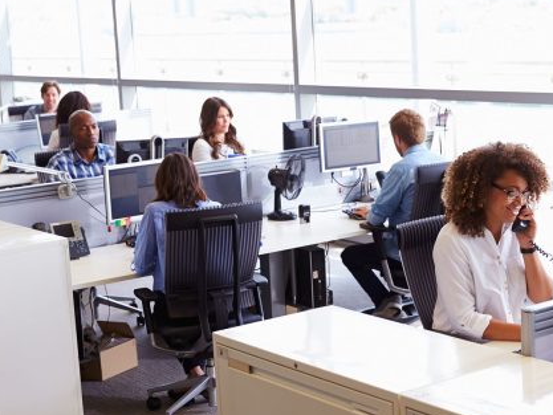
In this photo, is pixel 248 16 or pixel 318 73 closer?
pixel 318 73

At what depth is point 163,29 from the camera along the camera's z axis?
11.0 meters

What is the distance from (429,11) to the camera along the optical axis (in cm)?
846

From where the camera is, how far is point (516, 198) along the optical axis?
343cm

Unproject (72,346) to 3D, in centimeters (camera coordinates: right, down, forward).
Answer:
(-84, 58, 457)

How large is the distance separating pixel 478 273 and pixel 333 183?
10.8 feet

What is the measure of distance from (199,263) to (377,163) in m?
2.34

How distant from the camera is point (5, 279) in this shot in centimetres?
438

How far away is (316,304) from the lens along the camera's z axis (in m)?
5.76

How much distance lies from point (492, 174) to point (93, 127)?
3.74 metres

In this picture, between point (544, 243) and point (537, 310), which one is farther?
point (544, 243)

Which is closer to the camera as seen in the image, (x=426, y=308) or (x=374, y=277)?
(x=426, y=308)

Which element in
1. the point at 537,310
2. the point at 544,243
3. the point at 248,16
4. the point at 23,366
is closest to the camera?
the point at 537,310

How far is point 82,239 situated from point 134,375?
72 centimetres

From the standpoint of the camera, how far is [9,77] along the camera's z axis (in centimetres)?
1248

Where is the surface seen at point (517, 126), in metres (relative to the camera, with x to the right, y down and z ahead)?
(1.60, -0.54, 7.23)

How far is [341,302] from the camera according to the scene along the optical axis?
6709mm

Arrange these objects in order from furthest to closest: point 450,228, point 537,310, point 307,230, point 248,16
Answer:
1. point 248,16
2. point 307,230
3. point 450,228
4. point 537,310

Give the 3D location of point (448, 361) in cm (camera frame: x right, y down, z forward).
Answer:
(41, 36, 258)

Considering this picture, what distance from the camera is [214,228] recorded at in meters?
4.54

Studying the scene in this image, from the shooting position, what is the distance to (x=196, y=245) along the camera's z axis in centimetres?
454

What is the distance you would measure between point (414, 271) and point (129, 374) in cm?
220

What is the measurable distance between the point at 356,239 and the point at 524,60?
2292 millimetres
